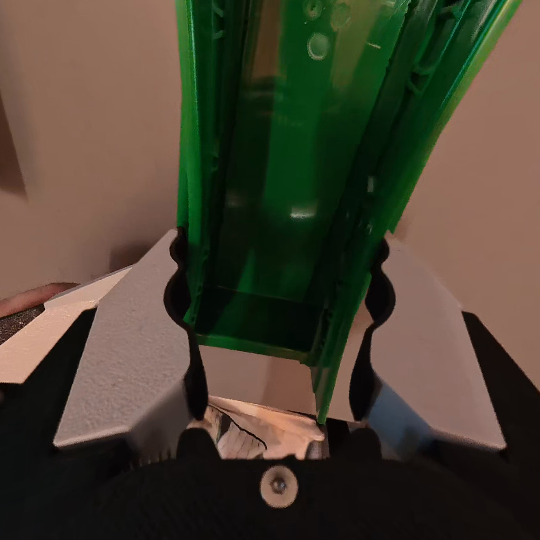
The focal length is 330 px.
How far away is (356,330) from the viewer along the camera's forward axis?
13.11 inches

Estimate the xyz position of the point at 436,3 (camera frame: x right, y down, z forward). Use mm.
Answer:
(62, -99, 116)

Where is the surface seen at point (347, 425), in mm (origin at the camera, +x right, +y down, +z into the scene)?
(137, 269, 575)

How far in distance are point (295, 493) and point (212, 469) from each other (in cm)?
1.3

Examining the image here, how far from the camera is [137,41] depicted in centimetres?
20.0

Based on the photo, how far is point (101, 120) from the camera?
23.0 centimetres

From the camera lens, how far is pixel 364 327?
33.1 cm

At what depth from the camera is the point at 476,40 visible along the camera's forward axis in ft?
0.285

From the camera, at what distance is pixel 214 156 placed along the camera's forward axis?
0.137 metres

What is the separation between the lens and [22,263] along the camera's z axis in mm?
315

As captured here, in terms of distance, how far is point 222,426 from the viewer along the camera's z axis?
47.1cm

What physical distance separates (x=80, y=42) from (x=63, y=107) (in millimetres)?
46

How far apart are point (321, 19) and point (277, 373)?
13.18 inches

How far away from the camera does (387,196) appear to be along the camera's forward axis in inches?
4.57

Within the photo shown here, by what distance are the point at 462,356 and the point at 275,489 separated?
0.051 meters

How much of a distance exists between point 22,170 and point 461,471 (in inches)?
12.71

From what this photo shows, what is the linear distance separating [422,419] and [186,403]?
0.048 m

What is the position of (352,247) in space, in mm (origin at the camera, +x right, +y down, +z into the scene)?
(38, -11, 149)
